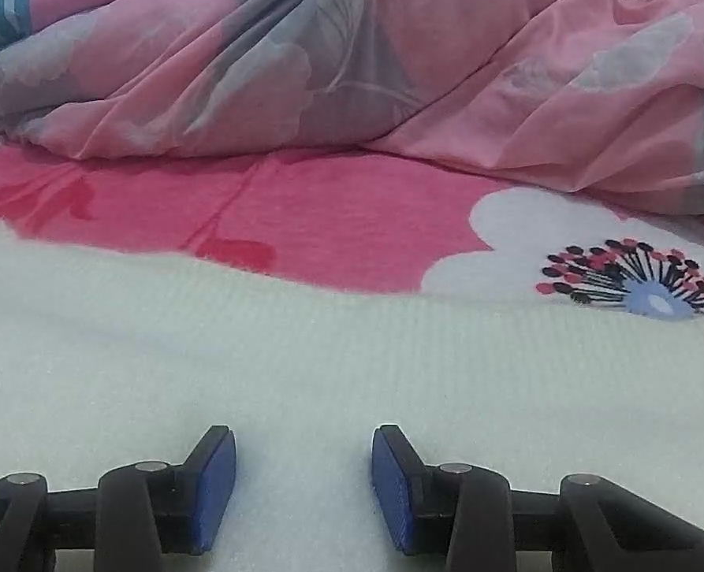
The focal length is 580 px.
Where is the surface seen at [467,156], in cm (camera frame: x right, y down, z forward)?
(8.1, -9.0, 39.8)

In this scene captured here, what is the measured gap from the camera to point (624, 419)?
0.14m

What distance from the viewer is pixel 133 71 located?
0.40 m

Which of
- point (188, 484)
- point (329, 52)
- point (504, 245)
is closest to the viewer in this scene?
point (188, 484)

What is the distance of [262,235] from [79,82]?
9.01 inches

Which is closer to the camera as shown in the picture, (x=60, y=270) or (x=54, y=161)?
(x=60, y=270)

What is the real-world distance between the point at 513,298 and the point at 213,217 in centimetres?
17.9

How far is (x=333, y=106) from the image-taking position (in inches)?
15.53

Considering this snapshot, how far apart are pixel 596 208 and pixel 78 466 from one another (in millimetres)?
342

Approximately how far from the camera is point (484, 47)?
0.39 meters

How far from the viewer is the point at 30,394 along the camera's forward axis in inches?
5.58

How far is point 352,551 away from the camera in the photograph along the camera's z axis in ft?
0.36

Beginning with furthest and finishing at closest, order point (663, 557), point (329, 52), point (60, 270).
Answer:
point (329, 52) → point (60, 270) → point (663, 557)

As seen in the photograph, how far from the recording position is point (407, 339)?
177mm

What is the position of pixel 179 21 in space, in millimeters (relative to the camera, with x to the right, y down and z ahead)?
(-123, -195, 389)

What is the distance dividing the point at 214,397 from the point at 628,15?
1.356 feet

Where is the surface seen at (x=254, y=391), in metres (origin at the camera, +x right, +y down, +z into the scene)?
(-0.026, 0.028, 0.152)

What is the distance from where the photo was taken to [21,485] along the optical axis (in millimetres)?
81

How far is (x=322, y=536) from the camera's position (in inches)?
4.44

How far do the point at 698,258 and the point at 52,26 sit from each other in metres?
0.51

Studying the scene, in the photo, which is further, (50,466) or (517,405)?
(517,405)

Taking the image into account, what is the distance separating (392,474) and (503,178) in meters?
0.32

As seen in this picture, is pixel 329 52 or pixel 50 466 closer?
pixel 50 466
